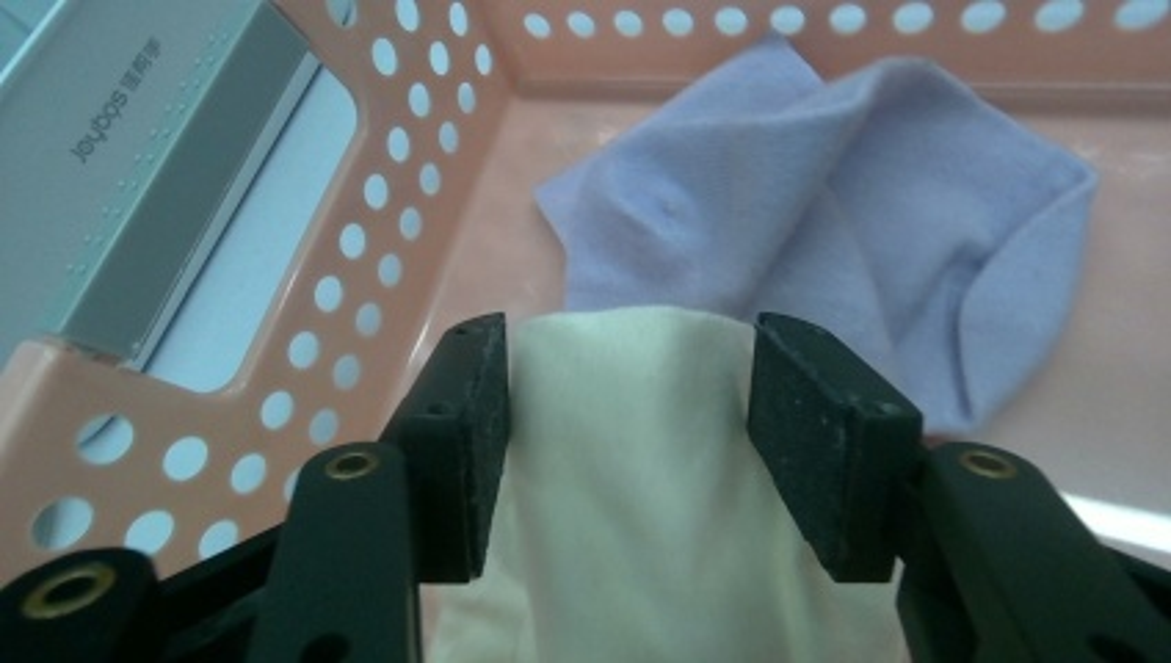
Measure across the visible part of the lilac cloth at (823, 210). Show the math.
Physical size ≈ 10.2 cm
Edges: (616, 139), (1073, 296)
Size in pixels = √((1073 − 616)² + (296 − 139)²) = 483 px
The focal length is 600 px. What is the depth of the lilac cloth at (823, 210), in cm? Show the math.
Depth = focal length × physical size / size in pixels = 600 × 10.2 / 483 = 12.7 cm
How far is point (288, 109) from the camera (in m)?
0.24
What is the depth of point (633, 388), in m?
0.11
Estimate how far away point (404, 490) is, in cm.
6.3
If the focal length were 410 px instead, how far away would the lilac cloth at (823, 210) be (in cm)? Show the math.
Depth = focal length × physical size / size in pixels = 410 × 10.2 / 483 = 8.7 cm
